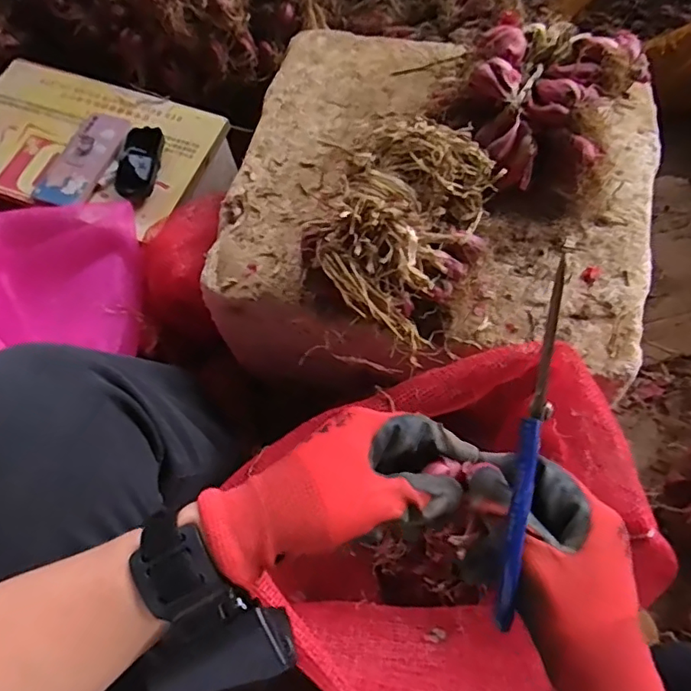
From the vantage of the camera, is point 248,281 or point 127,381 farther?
point 248,281

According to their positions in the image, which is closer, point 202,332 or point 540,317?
point 540,317

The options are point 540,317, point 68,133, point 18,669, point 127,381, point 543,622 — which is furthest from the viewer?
point 68,133

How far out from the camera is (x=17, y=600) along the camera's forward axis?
269 mm

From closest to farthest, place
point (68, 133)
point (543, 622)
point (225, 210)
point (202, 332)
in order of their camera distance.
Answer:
point (543, 622), point (225, 210), point (202, 332), point (68, 133)

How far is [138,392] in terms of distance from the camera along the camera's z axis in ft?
1.381

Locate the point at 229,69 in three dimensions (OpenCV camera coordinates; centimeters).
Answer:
(-19.2, -45.6, 92.1)

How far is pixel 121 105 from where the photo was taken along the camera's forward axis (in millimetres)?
848

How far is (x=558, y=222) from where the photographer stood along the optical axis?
22.47 inches

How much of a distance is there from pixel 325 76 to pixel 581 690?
0.654 meters

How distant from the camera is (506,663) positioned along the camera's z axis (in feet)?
1.542

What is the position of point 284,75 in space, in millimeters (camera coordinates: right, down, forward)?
(-75, -332, 684)

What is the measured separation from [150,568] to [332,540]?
89 mm

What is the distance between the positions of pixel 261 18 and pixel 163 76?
18.8 cm

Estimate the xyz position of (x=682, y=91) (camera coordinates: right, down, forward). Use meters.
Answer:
(0.603, -0.454, 0.994)

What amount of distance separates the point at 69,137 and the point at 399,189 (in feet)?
1.970

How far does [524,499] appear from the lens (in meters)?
0.284

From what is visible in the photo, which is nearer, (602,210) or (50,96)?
(602,210)

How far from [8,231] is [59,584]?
0.589 m

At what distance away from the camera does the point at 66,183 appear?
77.4 cm

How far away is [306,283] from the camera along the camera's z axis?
1.757 feet

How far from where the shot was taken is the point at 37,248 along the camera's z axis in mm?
733

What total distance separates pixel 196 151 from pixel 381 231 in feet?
1.460
